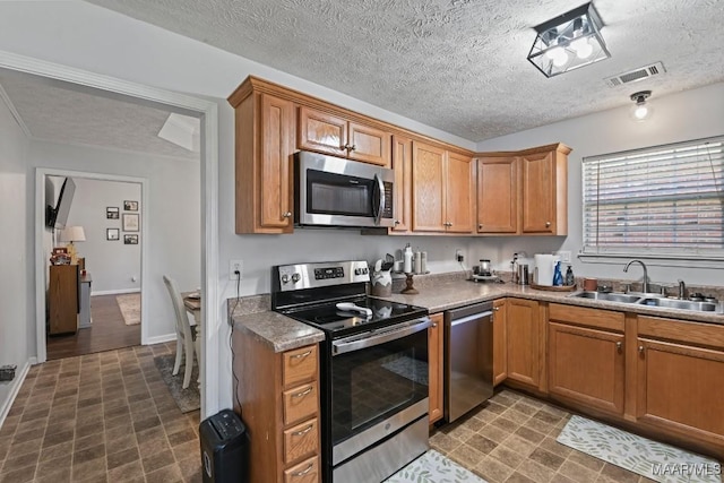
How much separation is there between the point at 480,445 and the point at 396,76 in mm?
2647

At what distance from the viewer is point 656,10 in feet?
5.53

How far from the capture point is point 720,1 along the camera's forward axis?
1.63m

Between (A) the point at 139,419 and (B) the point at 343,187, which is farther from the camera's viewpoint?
(A) the point at 139,419

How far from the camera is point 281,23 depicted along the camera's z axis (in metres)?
1.80

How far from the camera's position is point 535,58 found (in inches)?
82.9

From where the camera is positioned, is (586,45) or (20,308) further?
(20,308)

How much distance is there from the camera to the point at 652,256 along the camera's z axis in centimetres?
276

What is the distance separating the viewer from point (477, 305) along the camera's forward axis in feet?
8.48

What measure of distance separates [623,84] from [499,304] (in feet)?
6.40

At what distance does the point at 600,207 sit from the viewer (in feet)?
10.2

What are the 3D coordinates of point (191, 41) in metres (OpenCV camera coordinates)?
(-1.02, -1.20, 1.97)

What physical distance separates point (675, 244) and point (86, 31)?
13.9 ft

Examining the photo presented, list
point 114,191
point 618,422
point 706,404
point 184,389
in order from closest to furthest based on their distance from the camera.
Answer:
point 706,404, point 618,422, point 184,389, point 114,191

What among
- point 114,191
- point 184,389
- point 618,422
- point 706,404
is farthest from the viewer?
point 114,191

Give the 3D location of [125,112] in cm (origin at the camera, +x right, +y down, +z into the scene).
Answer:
(-225, -122, 312)

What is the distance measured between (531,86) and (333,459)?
2.87 m

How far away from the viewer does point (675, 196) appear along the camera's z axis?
269cm

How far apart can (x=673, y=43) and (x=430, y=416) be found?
280cm

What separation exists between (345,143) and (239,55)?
87cm

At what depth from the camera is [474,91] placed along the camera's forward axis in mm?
2627

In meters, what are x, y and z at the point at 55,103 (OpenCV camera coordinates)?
(-2.68, -1.21, 2.88)

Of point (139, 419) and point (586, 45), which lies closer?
point (586, 45)
